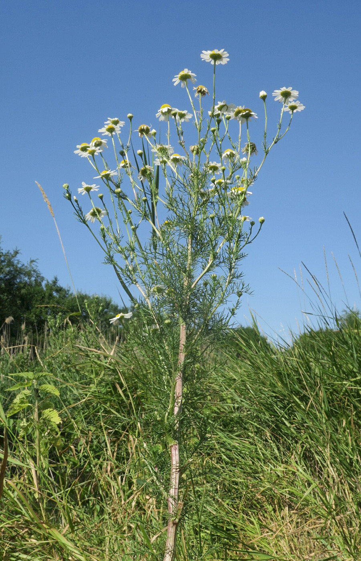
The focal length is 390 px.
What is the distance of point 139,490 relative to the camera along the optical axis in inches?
95.9

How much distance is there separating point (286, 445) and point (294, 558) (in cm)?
96

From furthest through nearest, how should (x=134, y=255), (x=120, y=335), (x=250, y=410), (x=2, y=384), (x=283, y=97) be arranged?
(x=120, y=335) > (x=2, y=384) > (x=250, y=410) > (x=283, y=97) > (x=134, y=255)

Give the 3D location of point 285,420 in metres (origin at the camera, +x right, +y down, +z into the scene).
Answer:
(0.78, 1.03, 2.92)

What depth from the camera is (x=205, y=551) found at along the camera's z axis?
2.20m

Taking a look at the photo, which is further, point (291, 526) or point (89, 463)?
point (89, 463)

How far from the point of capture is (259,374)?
3.31 meters

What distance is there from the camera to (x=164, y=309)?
2141 millimetres

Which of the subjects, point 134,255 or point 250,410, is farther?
point 250,410

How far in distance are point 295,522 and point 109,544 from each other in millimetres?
1102

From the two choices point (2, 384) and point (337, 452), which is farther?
point (2, 384)

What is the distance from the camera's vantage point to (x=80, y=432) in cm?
314

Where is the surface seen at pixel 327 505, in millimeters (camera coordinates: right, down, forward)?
(791, 1213, 2121)

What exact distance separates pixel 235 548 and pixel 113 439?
1.32 meters

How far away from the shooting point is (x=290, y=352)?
3543 millimetres

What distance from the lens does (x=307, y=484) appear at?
2549mm

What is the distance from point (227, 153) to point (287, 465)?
6.76 feet

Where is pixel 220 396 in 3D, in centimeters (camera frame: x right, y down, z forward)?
(36, 103, 349)

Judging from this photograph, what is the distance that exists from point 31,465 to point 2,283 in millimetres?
24468

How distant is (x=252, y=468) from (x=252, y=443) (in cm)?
22

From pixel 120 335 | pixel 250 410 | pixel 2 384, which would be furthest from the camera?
pixel 120 335

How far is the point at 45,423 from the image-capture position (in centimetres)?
294

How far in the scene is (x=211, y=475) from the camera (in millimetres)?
2596
